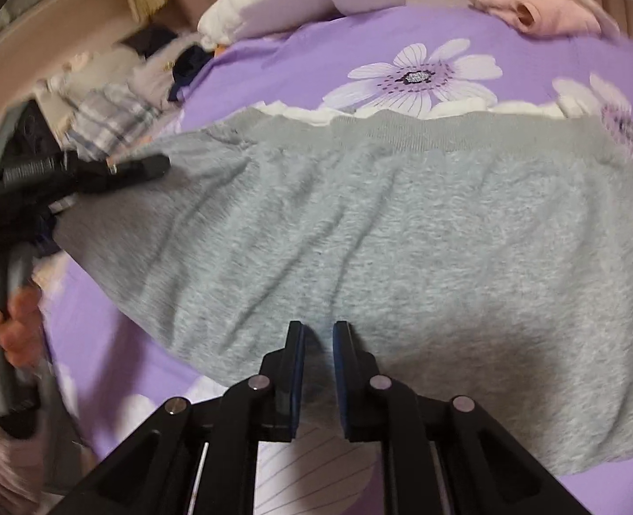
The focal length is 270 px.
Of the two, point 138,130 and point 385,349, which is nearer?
point 385,349

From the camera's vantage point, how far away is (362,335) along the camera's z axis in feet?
0.381

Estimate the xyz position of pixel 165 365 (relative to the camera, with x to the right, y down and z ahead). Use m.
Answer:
(-0.110, 0.078, 0.164)

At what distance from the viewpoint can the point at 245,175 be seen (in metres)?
0.193

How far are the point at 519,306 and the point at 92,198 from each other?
25.6cm

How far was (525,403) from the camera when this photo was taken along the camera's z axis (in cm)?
7.7

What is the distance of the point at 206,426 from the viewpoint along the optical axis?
61mm

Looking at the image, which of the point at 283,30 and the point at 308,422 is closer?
the point at 308,422

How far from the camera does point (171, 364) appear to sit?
162 millimetres

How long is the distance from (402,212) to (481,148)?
75 mm

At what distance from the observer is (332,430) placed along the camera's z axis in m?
0.102

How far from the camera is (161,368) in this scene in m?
0.164

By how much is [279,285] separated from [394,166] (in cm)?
10.1

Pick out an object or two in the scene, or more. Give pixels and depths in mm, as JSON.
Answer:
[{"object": "grey knit garment", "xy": [407, 247], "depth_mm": 130}, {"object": "purple flowered bedsheet", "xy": [318, 52], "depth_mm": 411}]

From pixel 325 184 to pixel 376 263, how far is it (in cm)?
6.8

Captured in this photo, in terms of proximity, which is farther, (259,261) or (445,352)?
(259,261)

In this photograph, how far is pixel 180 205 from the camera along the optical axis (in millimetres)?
167

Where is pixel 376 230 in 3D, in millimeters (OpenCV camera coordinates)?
(32, -14, 140)
